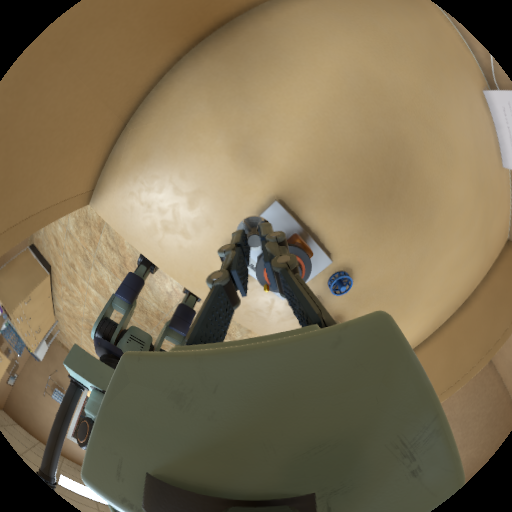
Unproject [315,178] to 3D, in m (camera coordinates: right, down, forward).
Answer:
(0.089, -0.116, 0.254)

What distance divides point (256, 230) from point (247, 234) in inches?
0.51

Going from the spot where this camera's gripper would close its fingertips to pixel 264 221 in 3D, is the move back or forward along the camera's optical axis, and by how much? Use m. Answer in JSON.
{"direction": "forward", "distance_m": 0.023}

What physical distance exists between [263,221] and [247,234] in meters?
0.024

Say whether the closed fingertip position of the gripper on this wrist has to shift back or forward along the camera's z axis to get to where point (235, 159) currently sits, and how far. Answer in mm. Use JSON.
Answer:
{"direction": "forward", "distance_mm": 71}

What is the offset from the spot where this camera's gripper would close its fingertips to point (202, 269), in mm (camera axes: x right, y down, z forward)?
(-96, 34, 159)

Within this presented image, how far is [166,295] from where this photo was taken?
147.5 cm

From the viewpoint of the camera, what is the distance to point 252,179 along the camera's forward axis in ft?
0.838

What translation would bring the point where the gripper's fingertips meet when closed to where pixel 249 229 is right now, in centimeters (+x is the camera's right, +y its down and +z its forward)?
(-0.5, -1.8, 1.8)

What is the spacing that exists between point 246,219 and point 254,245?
0.030m

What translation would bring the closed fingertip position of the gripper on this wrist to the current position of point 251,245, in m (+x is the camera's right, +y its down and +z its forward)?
(-0.003, -0.001, 0.015)

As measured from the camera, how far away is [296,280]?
0.092 m

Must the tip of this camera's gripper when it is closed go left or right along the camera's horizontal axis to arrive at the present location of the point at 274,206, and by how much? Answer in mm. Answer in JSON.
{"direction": "right", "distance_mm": 28}

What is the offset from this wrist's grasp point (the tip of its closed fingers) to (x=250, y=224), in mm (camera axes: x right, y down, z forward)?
(-4, -24, 25)

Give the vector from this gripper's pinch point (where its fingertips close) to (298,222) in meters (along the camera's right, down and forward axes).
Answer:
(0.068, -0.043, 0.114)

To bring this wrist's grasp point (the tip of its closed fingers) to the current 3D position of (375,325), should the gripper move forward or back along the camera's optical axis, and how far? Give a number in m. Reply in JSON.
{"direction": "back", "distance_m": 0.132}

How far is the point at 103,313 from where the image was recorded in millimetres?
497

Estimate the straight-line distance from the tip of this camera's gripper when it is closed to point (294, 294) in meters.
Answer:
0.092

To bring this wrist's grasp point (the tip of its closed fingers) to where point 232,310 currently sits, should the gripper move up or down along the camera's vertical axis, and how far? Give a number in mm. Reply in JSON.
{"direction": "down", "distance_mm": 44}

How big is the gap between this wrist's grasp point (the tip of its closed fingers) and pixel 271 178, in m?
0.136
